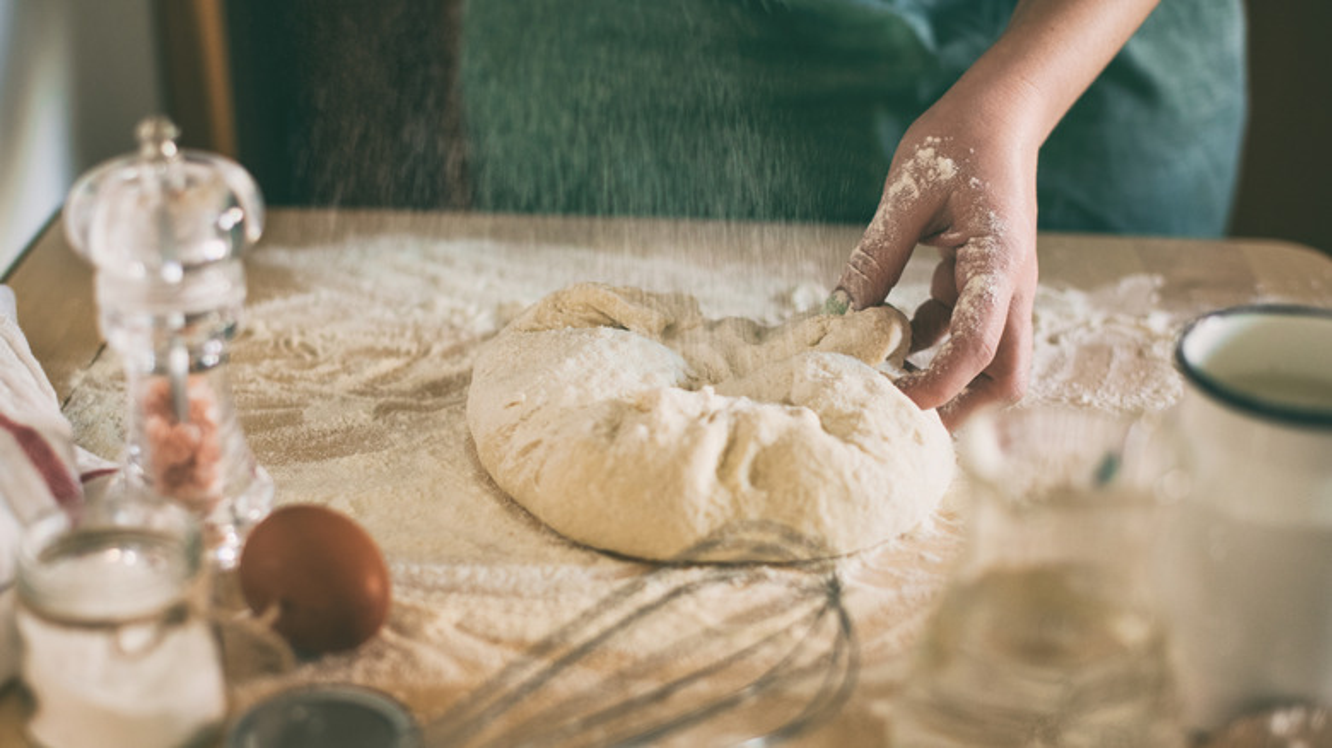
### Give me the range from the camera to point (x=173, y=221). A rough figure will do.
~62 cm

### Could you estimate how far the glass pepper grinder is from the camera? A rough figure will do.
~63 cm

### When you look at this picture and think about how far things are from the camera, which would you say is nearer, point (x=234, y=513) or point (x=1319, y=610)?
point (x=1319, y=610)

